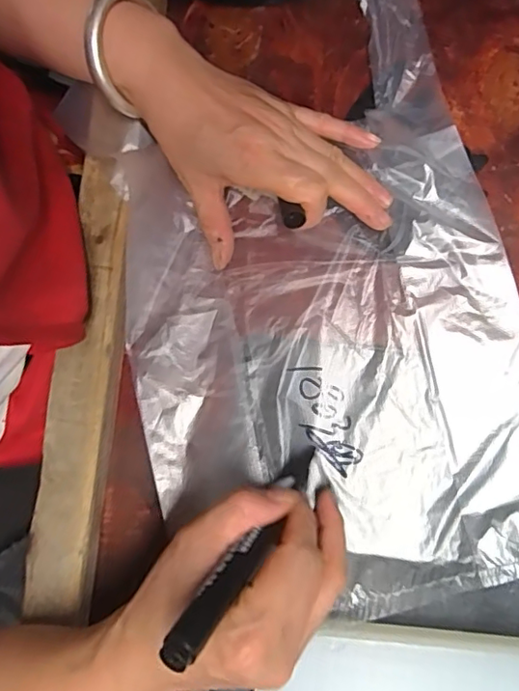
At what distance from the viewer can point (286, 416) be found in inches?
12.90

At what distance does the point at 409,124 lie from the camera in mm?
313

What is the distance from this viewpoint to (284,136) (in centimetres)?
31.1

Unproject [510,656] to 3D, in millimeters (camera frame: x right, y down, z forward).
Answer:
(141, 171, 297)

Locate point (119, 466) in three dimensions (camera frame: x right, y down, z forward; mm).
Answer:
(-82, 71, 352)

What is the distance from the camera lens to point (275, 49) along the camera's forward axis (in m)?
0.354

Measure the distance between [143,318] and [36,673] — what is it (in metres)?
0.181

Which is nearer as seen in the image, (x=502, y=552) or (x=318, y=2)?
(x=502, y=552)

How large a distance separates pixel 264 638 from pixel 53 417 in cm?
17.7

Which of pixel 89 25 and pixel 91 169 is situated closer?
pixel 89 25

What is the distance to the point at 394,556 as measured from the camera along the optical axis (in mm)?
318

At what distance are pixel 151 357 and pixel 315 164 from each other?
15.4cm

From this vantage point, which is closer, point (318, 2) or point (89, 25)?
point (89, 25)

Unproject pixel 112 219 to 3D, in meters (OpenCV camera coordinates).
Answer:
(-0.087, -0.079, 0.340)

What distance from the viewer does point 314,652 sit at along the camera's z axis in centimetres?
30.7

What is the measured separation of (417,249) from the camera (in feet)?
1.057

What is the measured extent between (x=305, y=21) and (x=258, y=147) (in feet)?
0.396

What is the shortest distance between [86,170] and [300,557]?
0.257m

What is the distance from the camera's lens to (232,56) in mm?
358

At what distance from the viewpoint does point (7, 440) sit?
1.321 ft

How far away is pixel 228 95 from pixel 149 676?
0.299m
